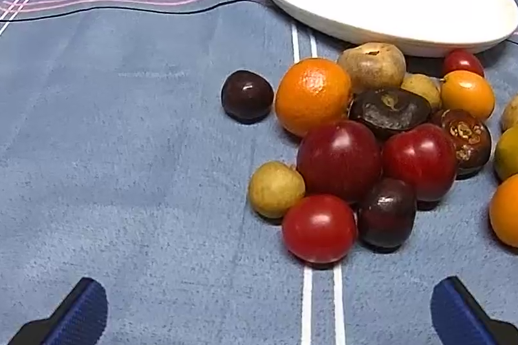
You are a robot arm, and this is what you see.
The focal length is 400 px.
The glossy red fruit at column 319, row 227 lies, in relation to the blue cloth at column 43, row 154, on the right side of it in the image.
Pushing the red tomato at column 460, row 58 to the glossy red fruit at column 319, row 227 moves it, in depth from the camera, closer
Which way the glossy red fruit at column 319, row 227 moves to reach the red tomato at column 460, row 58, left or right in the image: right.
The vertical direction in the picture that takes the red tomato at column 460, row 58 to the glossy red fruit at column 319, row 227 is down.
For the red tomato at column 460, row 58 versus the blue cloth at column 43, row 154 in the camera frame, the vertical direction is up.
